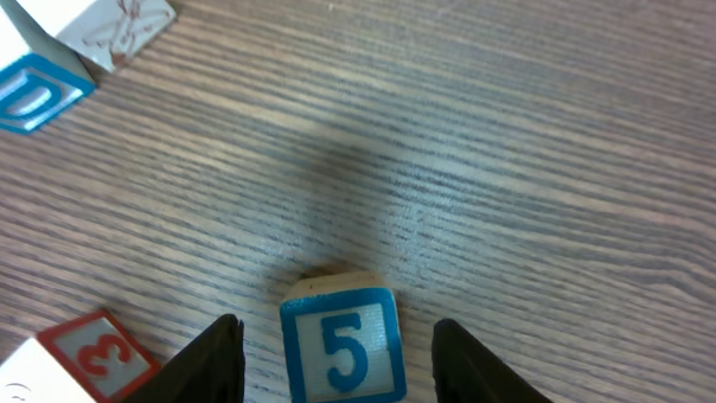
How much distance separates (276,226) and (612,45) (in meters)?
0.135

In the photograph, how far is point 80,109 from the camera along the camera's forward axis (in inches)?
5.09

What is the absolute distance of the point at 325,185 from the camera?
5.18 inches

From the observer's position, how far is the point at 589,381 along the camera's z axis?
0.132 metres

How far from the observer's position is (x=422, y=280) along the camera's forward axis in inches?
5.18

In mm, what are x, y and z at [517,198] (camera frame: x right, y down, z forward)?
(55, -1, 134)

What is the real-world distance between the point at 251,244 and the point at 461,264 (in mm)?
72

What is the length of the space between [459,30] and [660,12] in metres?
0.073

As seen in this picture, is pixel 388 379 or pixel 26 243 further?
pixel 26 243

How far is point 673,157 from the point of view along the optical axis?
13.6 cm

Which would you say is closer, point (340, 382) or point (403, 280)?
point (340, 382)

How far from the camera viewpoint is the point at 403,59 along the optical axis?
134 millimetres

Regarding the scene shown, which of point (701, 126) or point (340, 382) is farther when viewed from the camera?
point (701, 126)

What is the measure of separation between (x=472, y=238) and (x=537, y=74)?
6.3cm

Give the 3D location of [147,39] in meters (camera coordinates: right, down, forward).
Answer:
(-0.073, -0.056, 0.129)

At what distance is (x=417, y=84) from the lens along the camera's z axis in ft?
0.440

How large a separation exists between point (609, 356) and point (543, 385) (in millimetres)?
25

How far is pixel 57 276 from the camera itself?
127 mm

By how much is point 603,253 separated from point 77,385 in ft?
0.539

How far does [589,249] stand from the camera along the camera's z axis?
0.134 meters

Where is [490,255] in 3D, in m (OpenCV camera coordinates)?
(0.045, 0.018, 0.133)
